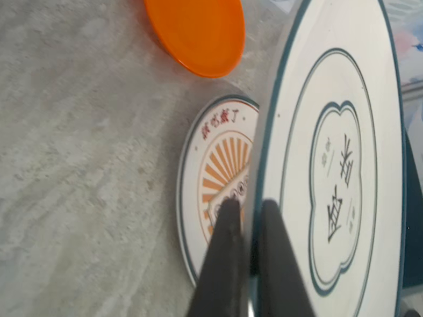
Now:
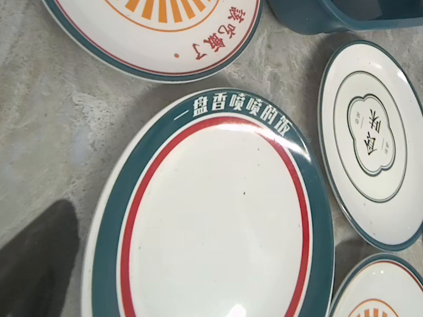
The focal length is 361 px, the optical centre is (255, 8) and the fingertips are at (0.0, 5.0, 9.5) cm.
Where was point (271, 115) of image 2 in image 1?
out of view
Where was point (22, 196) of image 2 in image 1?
out of view
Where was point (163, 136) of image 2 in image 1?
out of view
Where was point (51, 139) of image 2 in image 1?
out of view
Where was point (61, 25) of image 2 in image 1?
[187, 263]
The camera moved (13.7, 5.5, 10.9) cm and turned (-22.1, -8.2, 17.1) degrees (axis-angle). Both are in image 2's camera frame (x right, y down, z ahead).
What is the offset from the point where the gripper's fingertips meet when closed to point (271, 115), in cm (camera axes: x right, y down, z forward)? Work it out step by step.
Match in image 1: out of view, so can't triangulate
Depth ≈ 28.2 cm
Right of the camera ≈ 1.2 cm
Down from the camera ≈ 7.8 cm
Offset = (right, down, depth) - fingertips = (1.2, 7.8, 28.2) - (0.0, 5.0, 9.5) = (1.2, 2.8, 18.7) cm
Between the fingers? no
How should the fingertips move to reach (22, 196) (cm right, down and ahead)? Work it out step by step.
Match in image 1: out of view, so can't triangulate
Depth ≈ 18.3 cm
Right of the camera ≈ -11.8 cm
Down from the camera ≈ 8.9 cm
Offset = (right, down, depth) - fingertips = (-11.8, 8.9, 18.3) - (0.0, 5.0, 9.5) = (-11.8, 3.9, 8.8) cm
Between the fingers? no
